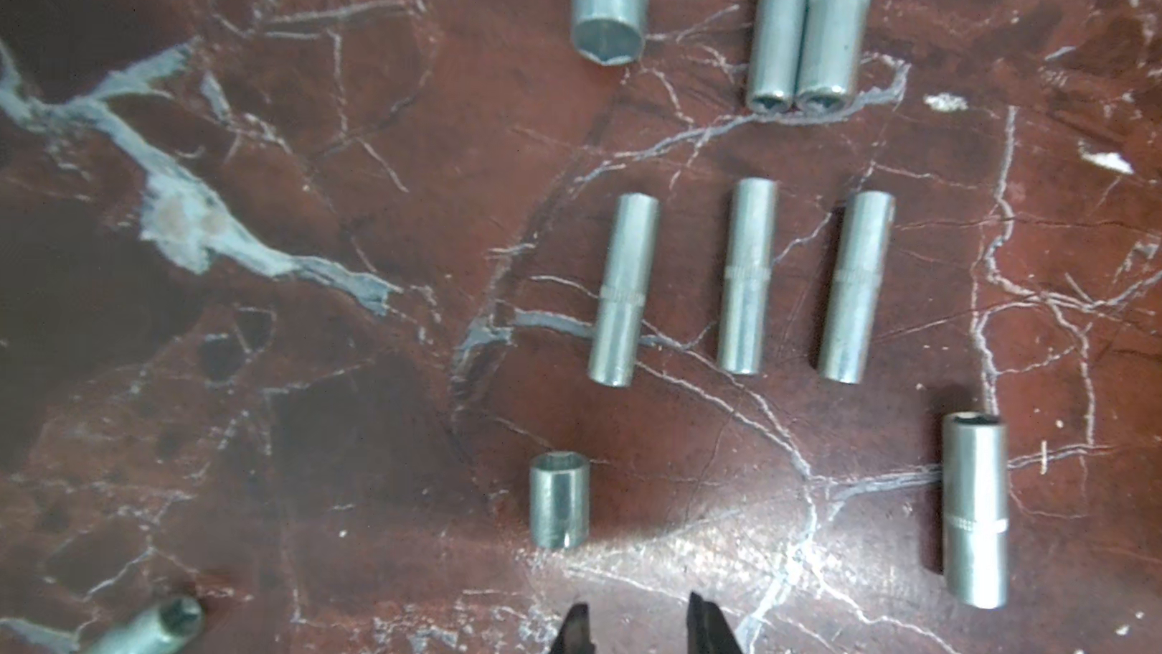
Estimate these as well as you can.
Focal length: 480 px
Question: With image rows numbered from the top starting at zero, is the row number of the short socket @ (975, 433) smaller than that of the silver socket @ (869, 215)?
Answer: no

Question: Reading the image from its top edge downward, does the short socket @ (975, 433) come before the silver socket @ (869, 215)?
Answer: no

